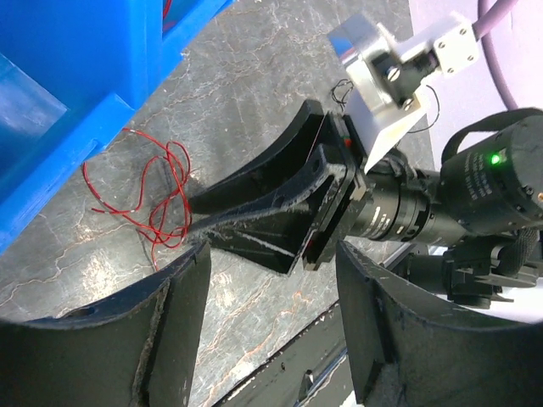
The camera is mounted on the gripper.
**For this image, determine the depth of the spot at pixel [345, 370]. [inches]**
Roughly 15.8 in.

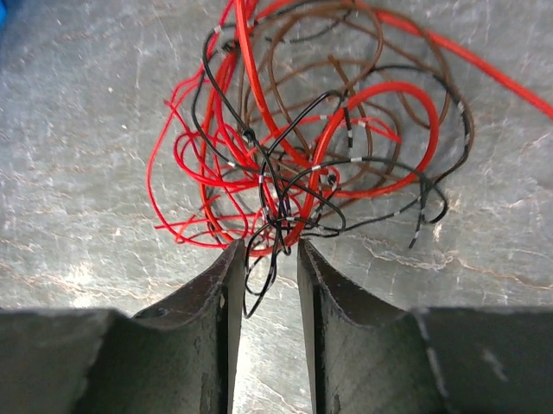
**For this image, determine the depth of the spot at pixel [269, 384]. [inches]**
Roughly 8.2 in.

